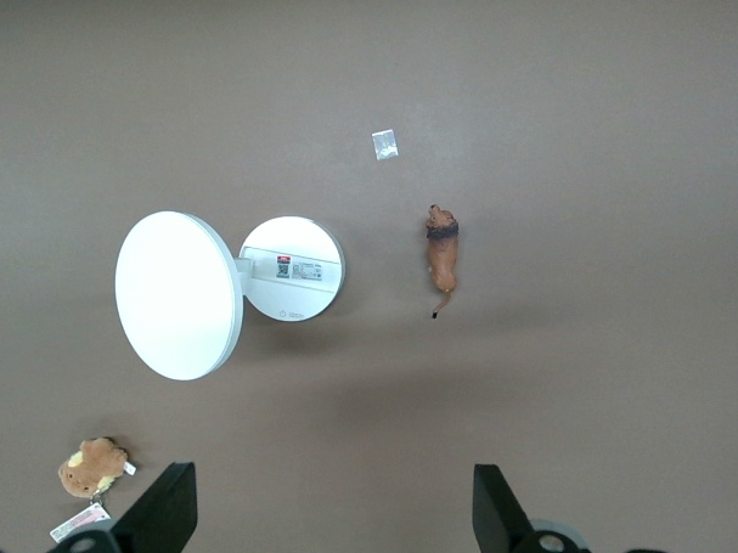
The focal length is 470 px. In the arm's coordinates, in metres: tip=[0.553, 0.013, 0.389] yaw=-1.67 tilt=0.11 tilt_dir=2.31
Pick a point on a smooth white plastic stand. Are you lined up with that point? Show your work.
Smooth white plastic stand: pixel (182, 286)
Going straight down, the gripper lands at: (383, 291)
Offset right in the image: about -0.125 m
Offset up in the image: about 0.044 m
Image right, in the arm's axes = (cos(yaw), sin(yaw)) = (cos(-1.67), sin(-1.67)) = (-0.099, -0.995)
Image up, in the arm's axes = (-sin(yaw), cos(yaw)) = (0.995, -0.099)
Move = offset right * image right + offset up * image up = -0.125 * (-0.099, -0.995) + 0.044 * (0.995, -0.099) = (0.056, 0.120) m
Goal = tip + move = (0.553, 0.013) + (0.056, 0.120) = (0.609, 0.133) m
Distance to move = sqrt(0.056^2 + 0.120^2) = 0.132 m
Lined up (within 0.02 m)? 0.132 >= 0.02, so no
